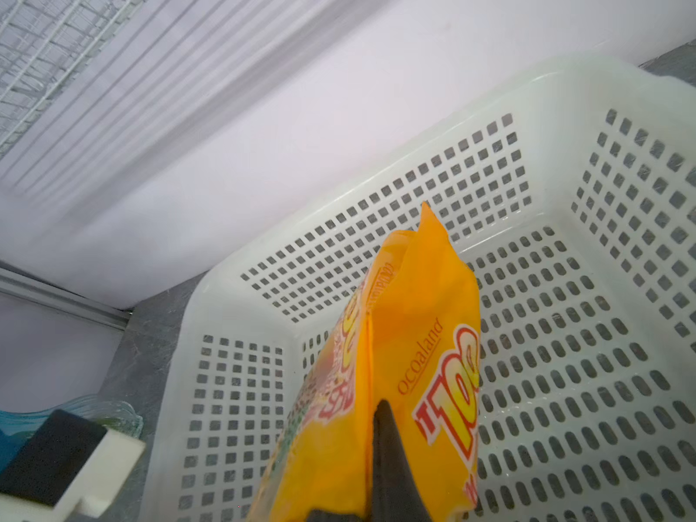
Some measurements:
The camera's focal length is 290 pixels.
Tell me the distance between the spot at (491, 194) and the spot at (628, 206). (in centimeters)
about 9.0 cm
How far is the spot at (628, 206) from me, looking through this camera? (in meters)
about 0.170 m
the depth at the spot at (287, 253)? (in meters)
about 0.274 m
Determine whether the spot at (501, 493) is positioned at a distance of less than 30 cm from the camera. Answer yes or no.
yes
